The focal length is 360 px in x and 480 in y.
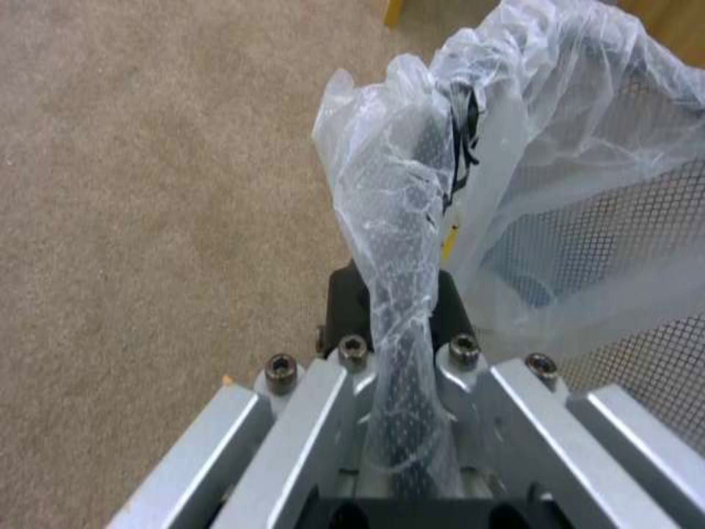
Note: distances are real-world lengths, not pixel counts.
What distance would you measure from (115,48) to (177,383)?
39.4cm

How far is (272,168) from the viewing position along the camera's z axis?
0.496 metres

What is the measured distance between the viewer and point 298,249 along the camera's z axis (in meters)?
0.453

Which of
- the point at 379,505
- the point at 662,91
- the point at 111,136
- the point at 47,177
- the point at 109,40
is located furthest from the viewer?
the point at 109,40

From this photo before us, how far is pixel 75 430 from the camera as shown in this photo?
0.301m

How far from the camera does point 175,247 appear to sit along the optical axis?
0.401 meters

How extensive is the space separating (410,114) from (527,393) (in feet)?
0.212

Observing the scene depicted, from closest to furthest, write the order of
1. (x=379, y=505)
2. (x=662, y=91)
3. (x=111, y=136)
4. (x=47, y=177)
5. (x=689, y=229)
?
(x=379, y=505) → (x=662, y=91) → (x=689, y=229) → (x=47, y=177) → (x=111, y=136)

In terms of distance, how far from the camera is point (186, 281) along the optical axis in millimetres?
388

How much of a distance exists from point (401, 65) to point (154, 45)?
1.838ft

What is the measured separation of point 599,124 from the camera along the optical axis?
15.2 cm

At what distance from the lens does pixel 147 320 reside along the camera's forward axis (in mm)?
358

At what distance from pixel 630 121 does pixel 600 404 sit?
11.9cm

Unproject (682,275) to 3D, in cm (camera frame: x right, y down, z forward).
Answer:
(16.6, 0.3, 18.1)

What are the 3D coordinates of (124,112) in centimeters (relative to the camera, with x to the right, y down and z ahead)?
(-30.1, -15.1, 45.9)

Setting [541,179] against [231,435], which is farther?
[541,179]

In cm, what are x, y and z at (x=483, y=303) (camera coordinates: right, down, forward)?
(8.0, 1.7, 22.4)

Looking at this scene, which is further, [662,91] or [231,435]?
[662,91]

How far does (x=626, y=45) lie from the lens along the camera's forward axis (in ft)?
0.449

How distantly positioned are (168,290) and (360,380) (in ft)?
1.134

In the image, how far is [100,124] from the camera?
17.32 inches

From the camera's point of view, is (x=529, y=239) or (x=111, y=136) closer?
(x=529, y=239)

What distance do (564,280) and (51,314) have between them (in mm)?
430
